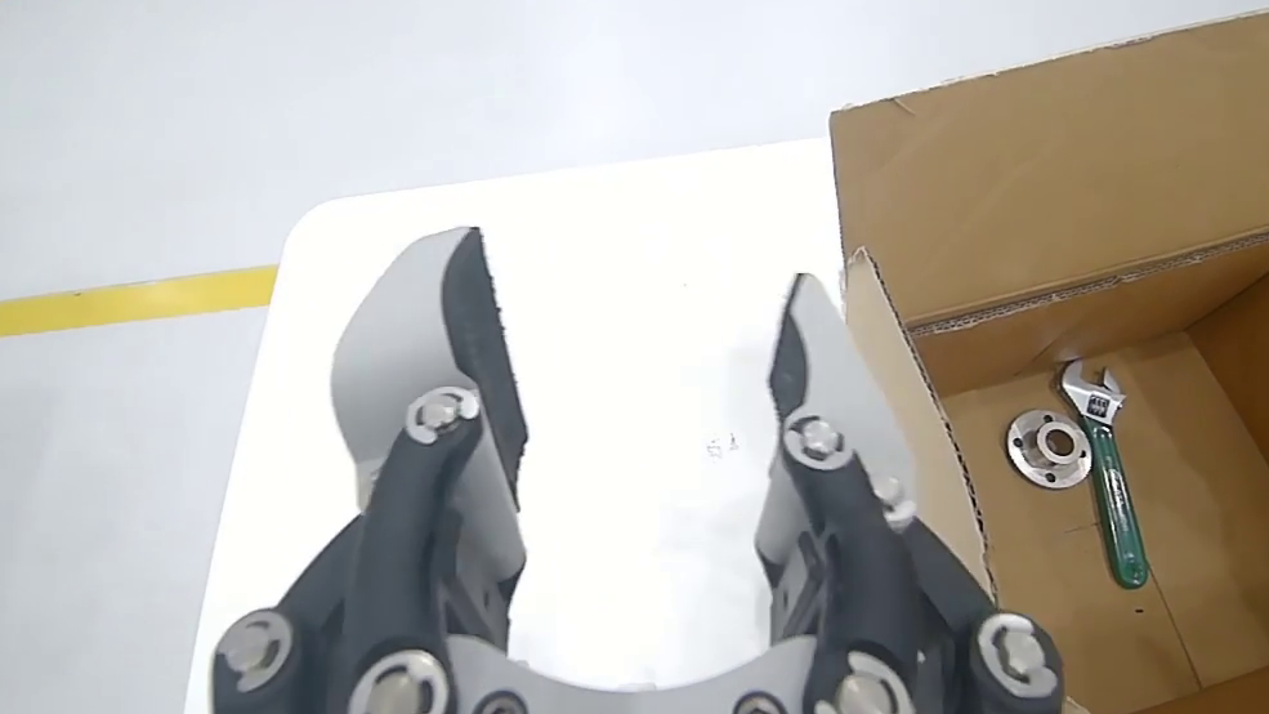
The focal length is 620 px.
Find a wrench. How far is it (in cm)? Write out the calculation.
Pixel: (1098, 404)
Endpoints: (1090, 382), (1144, 584)
Span in the image = sqrt((1144 - 1090)**2 + (584 - 382)**2) = 209 px
Actual span ~ 13.7 cm
Depth = focal length * actual span / span in the image = 620 * 13.7 / 209 = 40.6 cm
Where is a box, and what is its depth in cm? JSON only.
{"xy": [1149, 210], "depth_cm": 31.0}
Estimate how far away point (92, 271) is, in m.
1.389
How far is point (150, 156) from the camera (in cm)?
153.5
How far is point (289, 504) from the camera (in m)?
0.487
